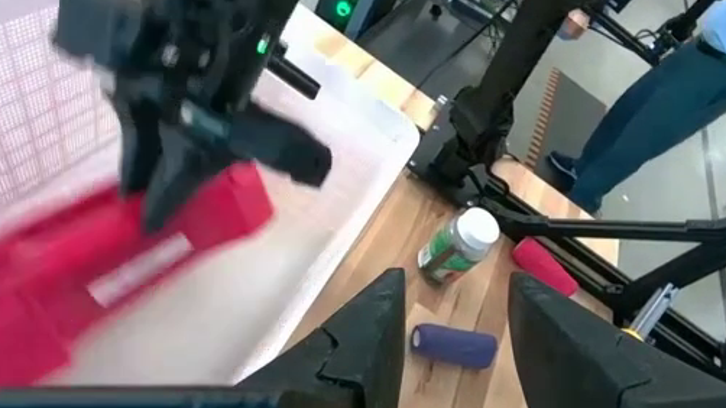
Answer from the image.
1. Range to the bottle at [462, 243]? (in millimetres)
Looks like 571 millimetres.
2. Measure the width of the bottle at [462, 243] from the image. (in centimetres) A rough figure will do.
6 centimetres
